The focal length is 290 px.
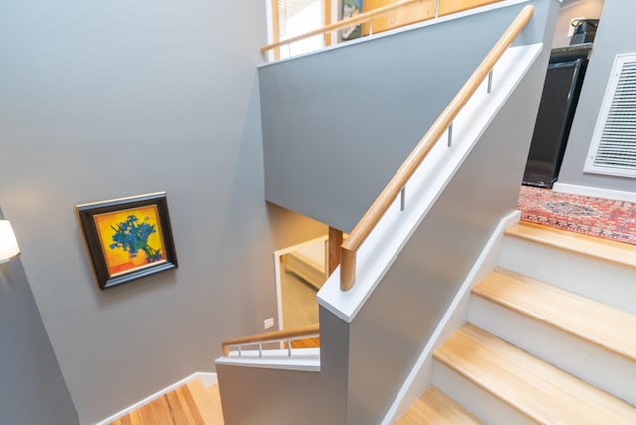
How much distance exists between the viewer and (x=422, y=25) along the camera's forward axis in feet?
5.47

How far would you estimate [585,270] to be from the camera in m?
1.37

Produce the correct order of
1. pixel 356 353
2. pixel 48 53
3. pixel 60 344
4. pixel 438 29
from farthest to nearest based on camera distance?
pixel 60 344
pixel 48 53
pixel 438 29
pixel 356 353

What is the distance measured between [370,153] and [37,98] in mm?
2360

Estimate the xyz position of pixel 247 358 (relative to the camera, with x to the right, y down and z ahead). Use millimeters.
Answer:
(-423, 883, 1770)

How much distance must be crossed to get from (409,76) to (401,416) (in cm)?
181

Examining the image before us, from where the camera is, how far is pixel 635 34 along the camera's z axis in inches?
81.7

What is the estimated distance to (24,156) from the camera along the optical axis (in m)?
2.05

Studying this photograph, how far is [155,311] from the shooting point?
2910mm

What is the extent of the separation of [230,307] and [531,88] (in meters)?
3.39

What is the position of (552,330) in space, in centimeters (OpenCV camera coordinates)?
(100, 51, 126)

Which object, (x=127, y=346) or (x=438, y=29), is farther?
(x=127, y=346)

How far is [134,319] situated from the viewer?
2807mm

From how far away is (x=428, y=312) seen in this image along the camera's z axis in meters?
1.32

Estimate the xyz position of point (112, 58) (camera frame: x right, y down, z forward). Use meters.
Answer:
(-1.57, -1.18, 2.23)

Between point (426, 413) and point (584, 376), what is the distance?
25.7 inches

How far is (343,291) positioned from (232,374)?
150 cm

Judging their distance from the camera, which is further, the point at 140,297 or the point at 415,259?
the point at 140,297

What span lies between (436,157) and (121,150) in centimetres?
244

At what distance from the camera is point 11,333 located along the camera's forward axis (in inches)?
62.8

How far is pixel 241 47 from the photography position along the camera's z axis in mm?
2824

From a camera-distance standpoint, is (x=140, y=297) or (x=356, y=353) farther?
(x=140, y=297)

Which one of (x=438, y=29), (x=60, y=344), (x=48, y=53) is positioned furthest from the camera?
(x=60, y=344)
